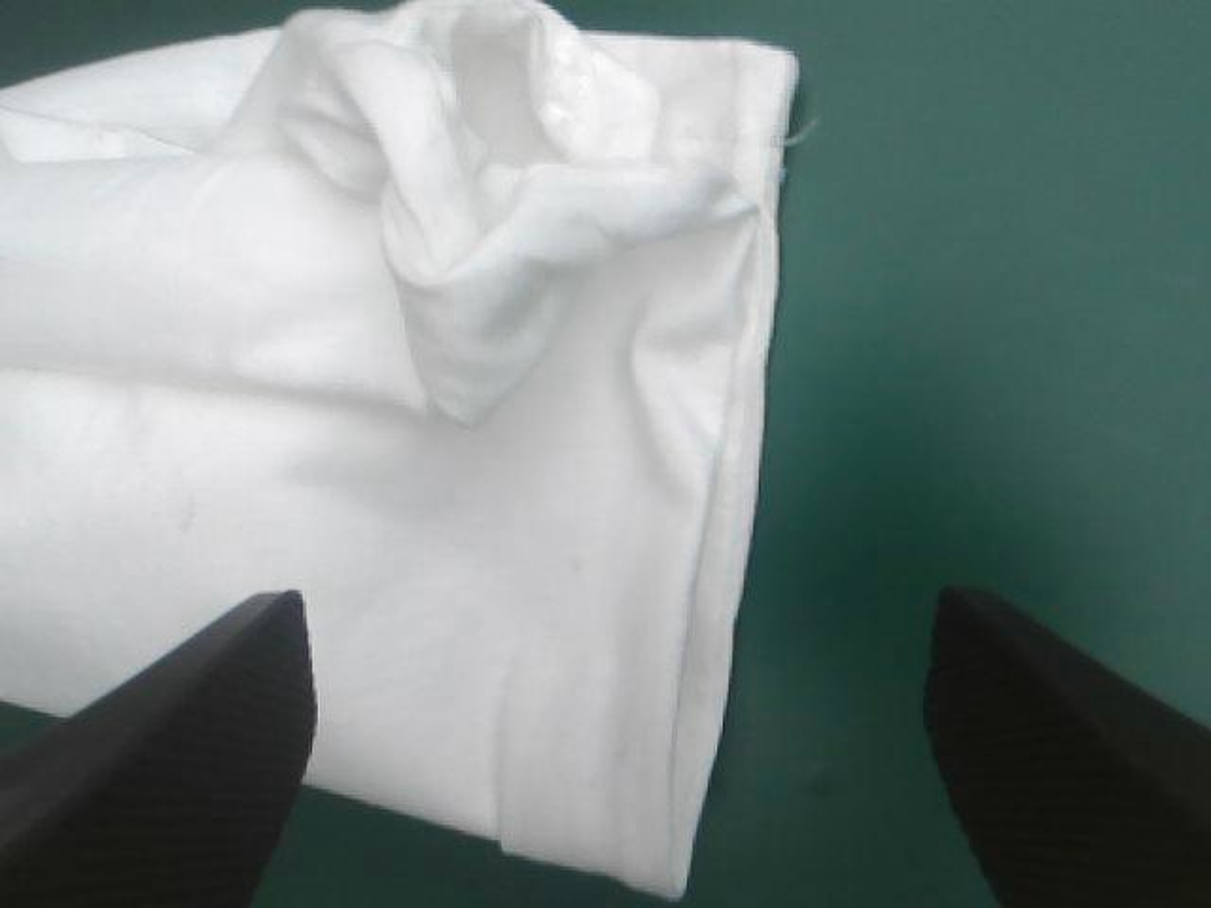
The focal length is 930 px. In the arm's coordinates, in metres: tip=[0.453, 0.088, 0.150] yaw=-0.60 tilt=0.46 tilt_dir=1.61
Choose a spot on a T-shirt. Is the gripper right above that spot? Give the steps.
T-shirt: pixel (286, 419)
Spot straight below the gripper: (699, 577)
Error right in the picture ≈ -0.093 m
Error up in the picture ≈ 0.030 m
Picture right, in the arm's axes = (cos(yaw), sin(yaw)) = (cos(-0.60), sin(-0.60)) = (0.825, -0.565)
Picture up, in the arm's axes = (-sin(yaw), cos(yaw)) = (0.565, 0.825)
Move = error right * picture right + error up * picture up = -0.093 * (0.825, -0.565) + 0.030 * (0.565, 0.825) = (-0.060, 0.077) m
Target = tip + move = (0.453, 0.088) + (-0.060, 0.077) = (0.393, 0.165) m
Length of the move = sqrt((-0.060)^2 + 0.077^2) = 0.098 m
Lined up (within 0.02 m)? 0.098 >= 0.02, so no
